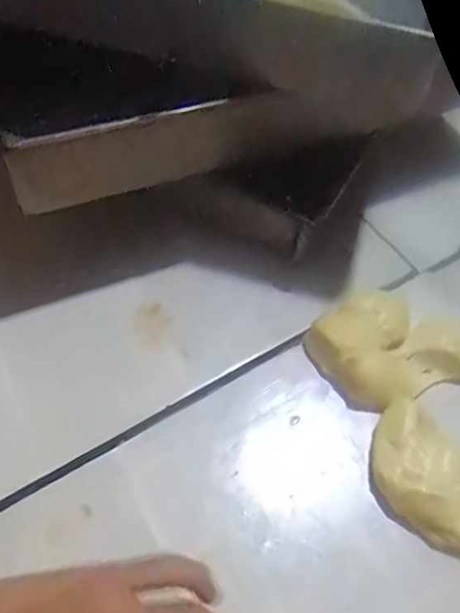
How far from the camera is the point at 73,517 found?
33.7 centimetres

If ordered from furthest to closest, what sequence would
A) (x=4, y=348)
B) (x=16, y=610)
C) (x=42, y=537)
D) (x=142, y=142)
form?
(x=4, y=348), (x=142, y=142), (x=42, y=537), (x=16, y=610)

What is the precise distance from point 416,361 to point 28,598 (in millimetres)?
283

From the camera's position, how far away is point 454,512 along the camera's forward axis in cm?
33.1

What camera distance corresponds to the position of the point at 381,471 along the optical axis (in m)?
0.350

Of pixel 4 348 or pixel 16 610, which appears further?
pixel 4 348

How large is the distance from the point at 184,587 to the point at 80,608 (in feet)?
0.165

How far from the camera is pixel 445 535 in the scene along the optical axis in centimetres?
33.1

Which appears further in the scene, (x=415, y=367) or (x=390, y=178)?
(x=390, y=178)

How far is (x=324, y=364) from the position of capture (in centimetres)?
39.3

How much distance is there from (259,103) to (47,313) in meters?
0.275

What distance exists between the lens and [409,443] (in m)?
0.352

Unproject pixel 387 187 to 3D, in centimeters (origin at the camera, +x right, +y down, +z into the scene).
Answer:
(15.3, -11.5, 54.4)

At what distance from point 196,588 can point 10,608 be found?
8.7cm

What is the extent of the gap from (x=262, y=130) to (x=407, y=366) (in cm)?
20.5

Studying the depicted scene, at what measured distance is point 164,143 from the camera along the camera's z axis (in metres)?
0.379

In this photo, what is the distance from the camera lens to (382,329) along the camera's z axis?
40.9 centimetres

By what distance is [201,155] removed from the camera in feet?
1.341

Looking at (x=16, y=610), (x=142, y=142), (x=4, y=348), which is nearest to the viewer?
(x=16, y=610)

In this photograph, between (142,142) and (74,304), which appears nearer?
(142,142)

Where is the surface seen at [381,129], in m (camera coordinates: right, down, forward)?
(0.133, -0.154, 0.490)

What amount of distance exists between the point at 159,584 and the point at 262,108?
31.2cm

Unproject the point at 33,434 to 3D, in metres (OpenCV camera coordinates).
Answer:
(-0.196, 0.129, 0.574)
